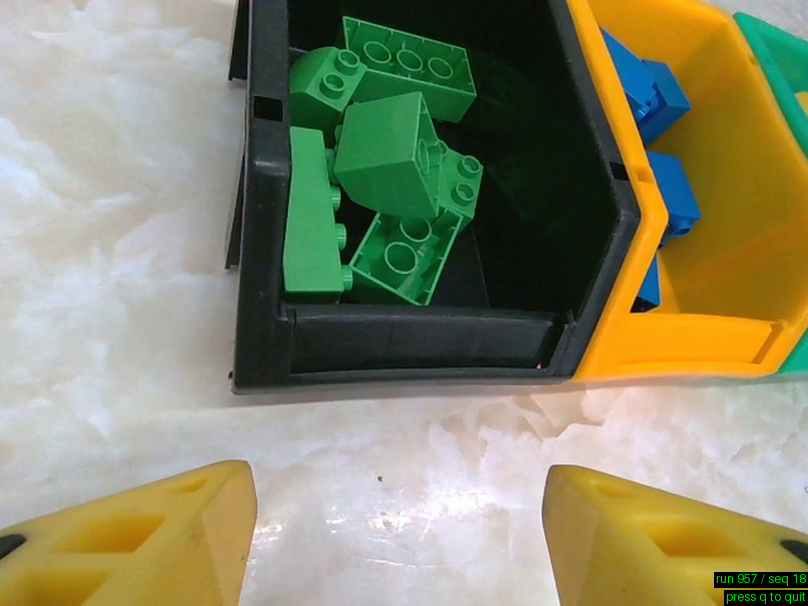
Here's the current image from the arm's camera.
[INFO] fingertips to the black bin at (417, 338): 6.6 cm
